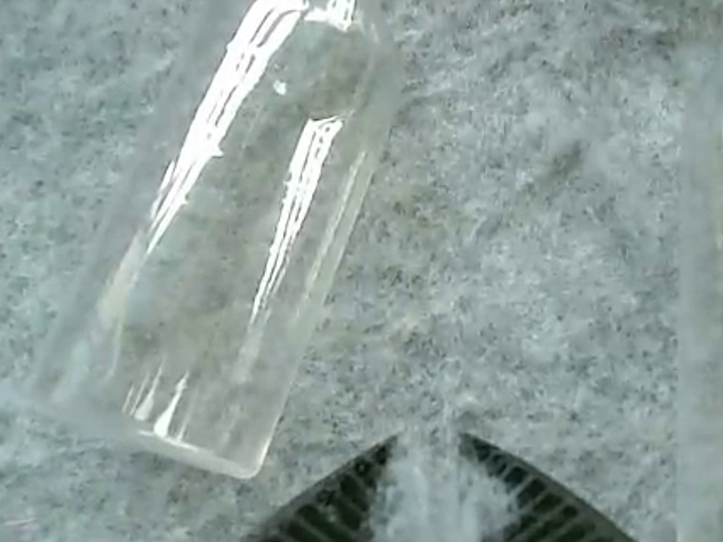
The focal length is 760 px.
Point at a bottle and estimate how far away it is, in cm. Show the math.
Pixel: (258, 106)
Endpoints: (139, 151), (349, 233)
Apparent size = √((349 − 139)² + (233 − 151)²) = 225 px
True size ≈ 5.3 cm
Distance = focal length × true size ÷ apparent size = 760 × 5.3 ÷ 225 = 17.9 cm
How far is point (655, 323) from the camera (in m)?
0.155
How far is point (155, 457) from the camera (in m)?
0.156
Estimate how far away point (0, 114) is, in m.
0.179
